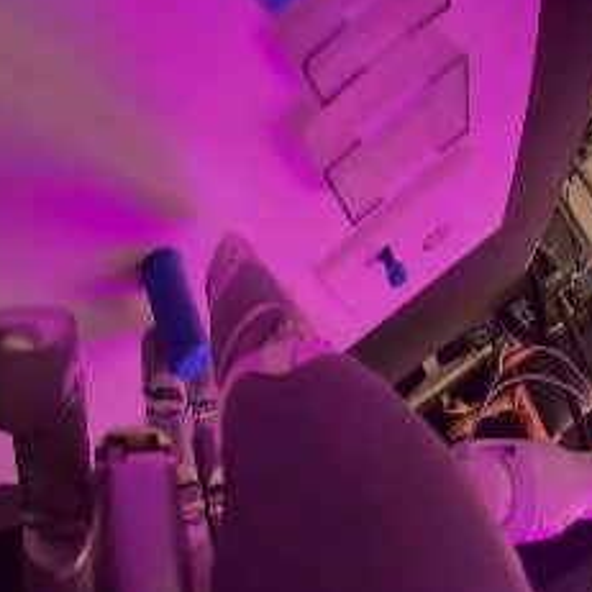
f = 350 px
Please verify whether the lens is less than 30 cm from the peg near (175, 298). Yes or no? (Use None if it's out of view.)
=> Yes.
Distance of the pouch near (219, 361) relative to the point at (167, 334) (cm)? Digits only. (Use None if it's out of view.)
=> None
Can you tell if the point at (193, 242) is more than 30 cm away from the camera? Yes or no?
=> No.
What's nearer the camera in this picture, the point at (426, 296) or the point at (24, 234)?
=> point at (24, 234)
